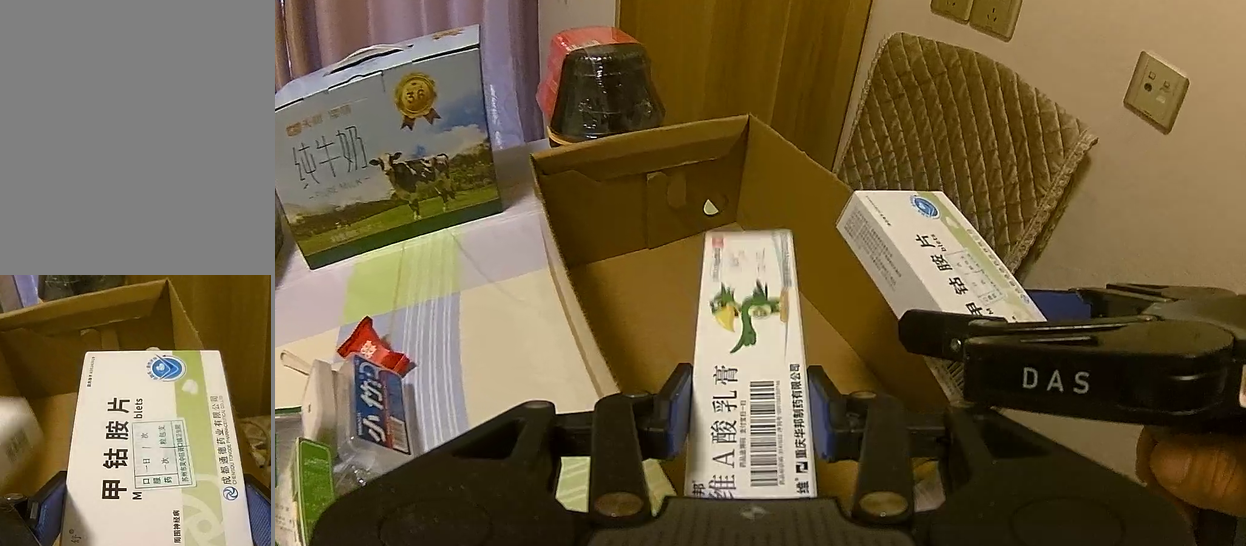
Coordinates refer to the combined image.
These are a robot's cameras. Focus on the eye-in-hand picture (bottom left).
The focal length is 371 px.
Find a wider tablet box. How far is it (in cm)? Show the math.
Location: (152, 465)
Edges: (68, 467), (241, 465)
Span in pixels = √((241 − 68)² + (467 − 465)²) = 173 px
Real span ≈ 6.3 cm
Depth = focal length × real span / span in pixels = 371 × 6.3 / 173 = 13.5 cm
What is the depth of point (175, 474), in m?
0.130
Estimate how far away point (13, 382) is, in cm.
43.6
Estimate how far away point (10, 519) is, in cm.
8.0
